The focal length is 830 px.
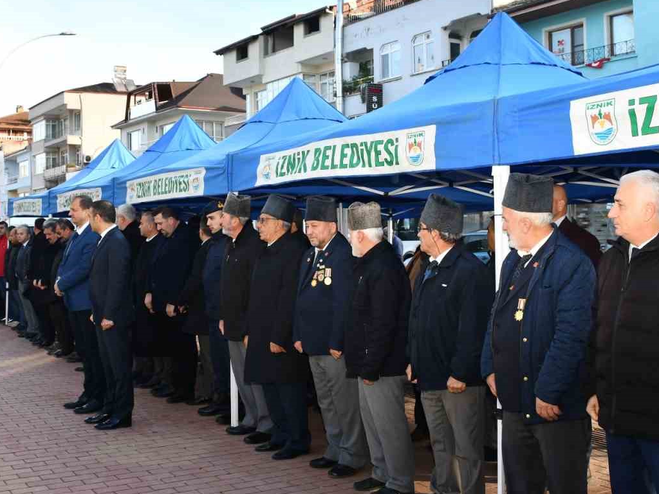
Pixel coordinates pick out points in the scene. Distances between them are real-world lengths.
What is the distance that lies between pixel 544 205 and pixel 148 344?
20.3ft

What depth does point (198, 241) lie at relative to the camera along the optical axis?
9.34 m

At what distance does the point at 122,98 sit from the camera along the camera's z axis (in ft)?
240

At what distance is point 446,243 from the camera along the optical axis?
5340mm

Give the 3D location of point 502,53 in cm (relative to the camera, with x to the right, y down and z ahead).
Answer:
(125, -140, 608)

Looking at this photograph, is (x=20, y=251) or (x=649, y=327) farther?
(x=20, y=251)

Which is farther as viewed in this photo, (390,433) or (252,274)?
(252,274)

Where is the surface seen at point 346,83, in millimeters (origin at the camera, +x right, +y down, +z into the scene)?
(793, -7694, 39343)

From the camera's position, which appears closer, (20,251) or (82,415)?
(82,415)

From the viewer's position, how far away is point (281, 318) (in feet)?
22.5

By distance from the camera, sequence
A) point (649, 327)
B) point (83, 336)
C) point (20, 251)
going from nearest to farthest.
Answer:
point (649, 327), point (83, 336), point (20, 251)

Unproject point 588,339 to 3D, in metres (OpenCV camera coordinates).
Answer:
(1.26, 0.45, 4.13)

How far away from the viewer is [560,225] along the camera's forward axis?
570 centimetres

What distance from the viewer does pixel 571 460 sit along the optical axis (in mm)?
4405

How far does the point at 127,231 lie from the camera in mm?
10703

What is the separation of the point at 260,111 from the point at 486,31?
12.6 ft

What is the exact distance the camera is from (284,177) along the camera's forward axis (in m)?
6.95

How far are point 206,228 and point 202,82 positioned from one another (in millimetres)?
53850

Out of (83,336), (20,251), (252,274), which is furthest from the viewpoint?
(20,251)

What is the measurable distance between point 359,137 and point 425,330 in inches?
59.6

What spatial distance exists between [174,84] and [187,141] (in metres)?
52.6

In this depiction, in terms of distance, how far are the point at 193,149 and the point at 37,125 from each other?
7156 centimetres

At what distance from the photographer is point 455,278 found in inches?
208
